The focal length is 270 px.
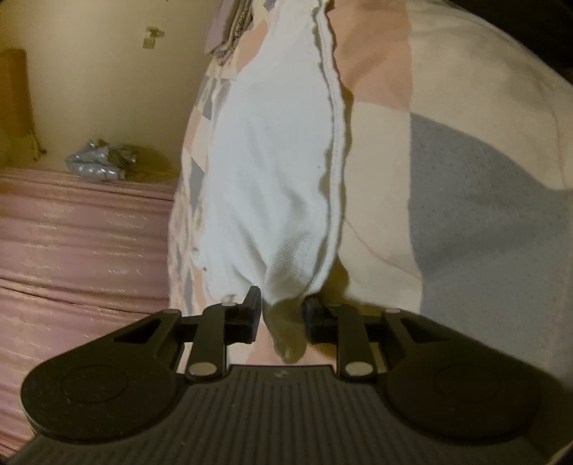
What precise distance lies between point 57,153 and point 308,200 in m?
2.98

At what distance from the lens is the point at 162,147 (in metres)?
2.21

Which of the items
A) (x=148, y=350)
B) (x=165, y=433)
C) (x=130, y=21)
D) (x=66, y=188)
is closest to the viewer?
(x=165, y=433)

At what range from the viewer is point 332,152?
117 mm

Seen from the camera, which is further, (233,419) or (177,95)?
(177,95)

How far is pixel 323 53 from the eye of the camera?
0.13 meters

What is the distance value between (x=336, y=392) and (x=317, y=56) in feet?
0.52

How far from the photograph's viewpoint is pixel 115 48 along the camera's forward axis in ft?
4.40

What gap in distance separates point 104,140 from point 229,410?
2673 mm

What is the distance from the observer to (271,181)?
165mm

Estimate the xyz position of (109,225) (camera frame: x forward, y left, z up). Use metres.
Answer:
(1.854, 1.401, 0.017)

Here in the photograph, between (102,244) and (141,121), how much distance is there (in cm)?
107.6

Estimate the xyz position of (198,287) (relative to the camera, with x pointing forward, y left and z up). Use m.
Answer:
(0.486, 0.159, -0.113)

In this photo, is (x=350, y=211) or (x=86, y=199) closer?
(x=350, y=211)

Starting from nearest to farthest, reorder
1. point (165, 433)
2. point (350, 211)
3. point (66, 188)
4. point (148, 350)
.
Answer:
1. point (165, 433)
2. point (148, 350)
3. point (350, 211)
4. point (66, 188)

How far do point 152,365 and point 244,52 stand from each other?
44.7 cm

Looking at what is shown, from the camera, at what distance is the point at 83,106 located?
1.64 meters

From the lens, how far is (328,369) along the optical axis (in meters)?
0.06

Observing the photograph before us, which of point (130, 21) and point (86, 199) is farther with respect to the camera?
point (86, 199)

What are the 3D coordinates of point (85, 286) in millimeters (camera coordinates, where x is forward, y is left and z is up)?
(1528, 1431, -428)

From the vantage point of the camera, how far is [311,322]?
0.10m

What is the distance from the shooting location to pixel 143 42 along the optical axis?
138.3 centimetres

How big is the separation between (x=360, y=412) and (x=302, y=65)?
0.578ft
